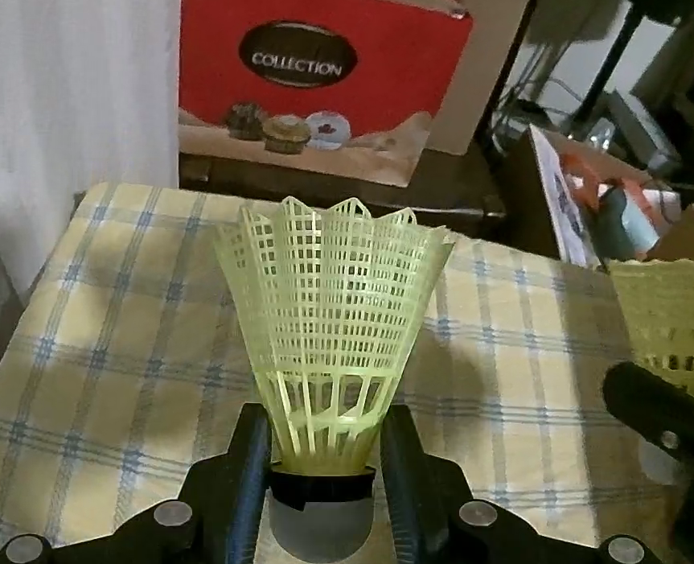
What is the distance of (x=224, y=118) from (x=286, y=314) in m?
0.474

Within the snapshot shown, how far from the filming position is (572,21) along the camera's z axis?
0.845 metres

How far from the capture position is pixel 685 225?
26.3 centimetres

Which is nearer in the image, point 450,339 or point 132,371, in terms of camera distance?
point 132,371

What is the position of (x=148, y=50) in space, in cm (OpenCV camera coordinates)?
(-14.7, -17.5, 32.4)

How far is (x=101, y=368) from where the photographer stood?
8.38 inches

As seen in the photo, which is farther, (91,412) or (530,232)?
(530,232)

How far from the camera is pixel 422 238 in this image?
11.1 centimetres

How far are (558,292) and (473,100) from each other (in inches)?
15.24

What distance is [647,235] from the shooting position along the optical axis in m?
0.640

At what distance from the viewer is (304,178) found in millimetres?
586

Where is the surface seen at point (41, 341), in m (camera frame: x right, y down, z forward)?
(-0.152, 0.029, 0.213)

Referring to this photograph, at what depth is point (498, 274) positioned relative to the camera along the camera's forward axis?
303mm

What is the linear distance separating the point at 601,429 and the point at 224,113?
47.3 centimetres

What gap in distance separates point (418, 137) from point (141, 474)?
475 millimetres

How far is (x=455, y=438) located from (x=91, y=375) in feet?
0.584

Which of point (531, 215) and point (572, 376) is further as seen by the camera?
point (531, 215)

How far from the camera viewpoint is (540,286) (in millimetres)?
306

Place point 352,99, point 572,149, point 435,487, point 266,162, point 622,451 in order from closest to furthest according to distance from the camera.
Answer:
point 435,487
point 622,451
point 352,99
point 266,162
point 572,149

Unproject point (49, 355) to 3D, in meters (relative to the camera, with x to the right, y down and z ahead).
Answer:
(-0.145, 0.035, 0.210)

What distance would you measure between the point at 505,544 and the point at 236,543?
4.5cm

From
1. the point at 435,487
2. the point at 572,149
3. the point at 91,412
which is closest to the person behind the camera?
the point at 435,487

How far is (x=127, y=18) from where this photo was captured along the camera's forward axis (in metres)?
0.289
